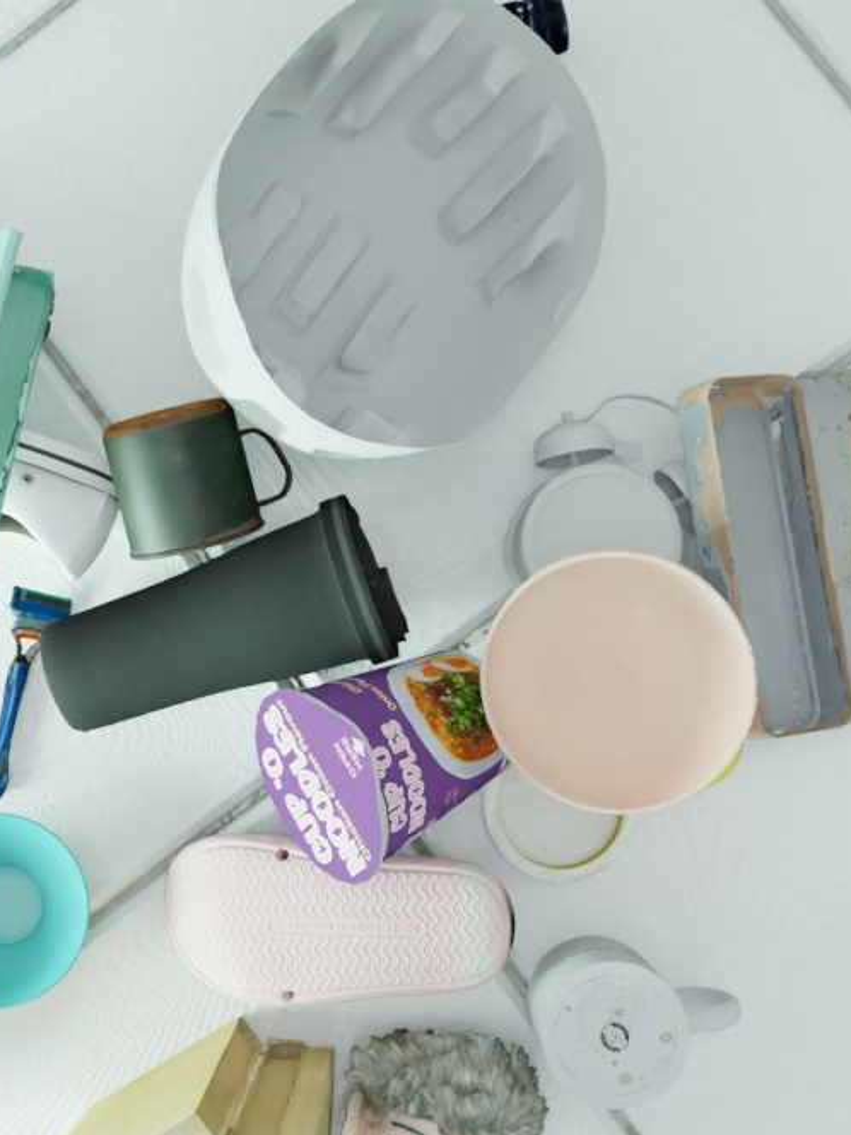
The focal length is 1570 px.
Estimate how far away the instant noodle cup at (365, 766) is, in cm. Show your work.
Edges: (270, 797), (494, 737)
Real span across the view ≈ 13.8 cm
Apparent span = √((494 - 270)² + (797 - 737)²) = 232 px
Distance from the camera = focal length · real span / apparent span = 1570 · 13.8 / 232 = 93.4 cm
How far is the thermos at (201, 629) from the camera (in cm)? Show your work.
Edges: (62, 717), (387, 570)
Real span across the view ≈ 22.1 cm
Apparent span = √((387 - 62)² + (717 - 570)²) = 357 px
Distance from the camera = focal length · real span / apparent span = 1570 · 22.1 / 357 = 97.2 cm
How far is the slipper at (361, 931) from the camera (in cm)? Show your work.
Edges: (165, 920), (513, 920)
Real span across the view ≈ 21.6 cm
Apparent span = 513 - 165 = 348 px
Distance from the camera = focal length · real span / apparent span = 1570 · 21.6 / 348 = 97.4 cm
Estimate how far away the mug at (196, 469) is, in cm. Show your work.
Edges: (117, 503), (288, 457)
Real span across the view ≈ 10.7 cm
Apparent span = √((288 - 117)² + (503 - 457)²) = 177 px
Distance from the camera = focal length · real span / apparent span = 1570 · 10.7 / 177 = 94.9 cm
